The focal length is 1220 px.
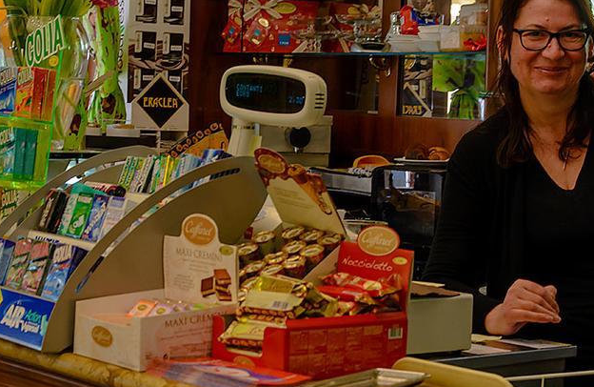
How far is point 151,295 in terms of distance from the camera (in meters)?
1.94

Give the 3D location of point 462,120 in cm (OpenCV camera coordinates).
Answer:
(72, -32, 533)

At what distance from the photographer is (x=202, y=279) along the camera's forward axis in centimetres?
189

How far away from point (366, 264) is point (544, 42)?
33.3 inches

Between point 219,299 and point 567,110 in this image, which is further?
point 567,110

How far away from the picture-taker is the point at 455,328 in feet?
6.45

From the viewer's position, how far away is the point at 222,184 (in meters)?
2.03

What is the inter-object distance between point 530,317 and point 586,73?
1.98 ft

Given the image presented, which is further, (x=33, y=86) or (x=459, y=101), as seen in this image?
(x=459, y=101)

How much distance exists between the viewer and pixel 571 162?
2558 mm

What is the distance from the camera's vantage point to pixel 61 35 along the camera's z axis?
2625mm

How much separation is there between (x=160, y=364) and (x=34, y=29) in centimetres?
125

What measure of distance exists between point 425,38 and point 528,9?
272 cm

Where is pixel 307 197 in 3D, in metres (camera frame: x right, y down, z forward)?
(0.02, 0.01, 1.95)

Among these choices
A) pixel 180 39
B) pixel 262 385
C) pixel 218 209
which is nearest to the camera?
pixel 262 385

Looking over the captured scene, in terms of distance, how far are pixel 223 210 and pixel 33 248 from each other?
12.6 inches

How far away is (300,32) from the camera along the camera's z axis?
5780mm

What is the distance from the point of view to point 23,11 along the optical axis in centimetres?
285

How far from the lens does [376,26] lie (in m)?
5.61

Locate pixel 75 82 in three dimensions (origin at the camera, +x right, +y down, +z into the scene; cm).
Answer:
(-50, -25, 275)

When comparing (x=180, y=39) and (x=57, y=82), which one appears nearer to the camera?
(x=57, y=82)

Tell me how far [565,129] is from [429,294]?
2.58 feet

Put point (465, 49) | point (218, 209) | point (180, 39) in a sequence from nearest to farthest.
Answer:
1. point (218, 209)
2. point (465, 49)
3. point (180, 39)
